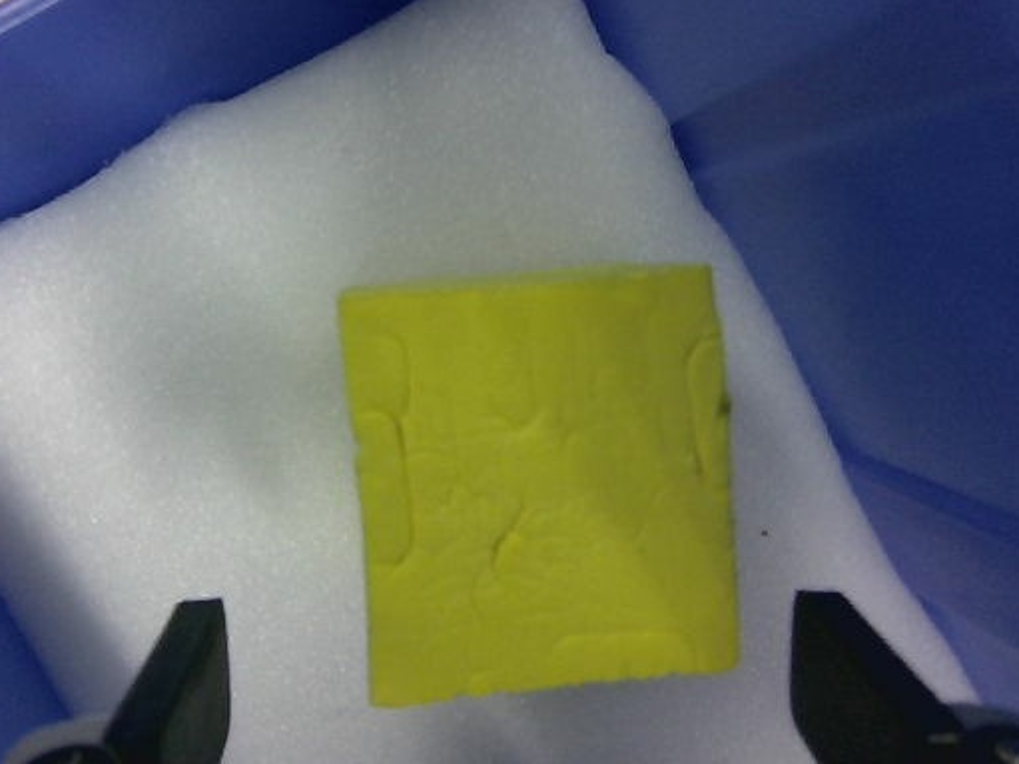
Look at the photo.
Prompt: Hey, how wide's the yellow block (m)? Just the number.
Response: 0.056

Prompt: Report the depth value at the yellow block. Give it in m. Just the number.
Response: 0.139

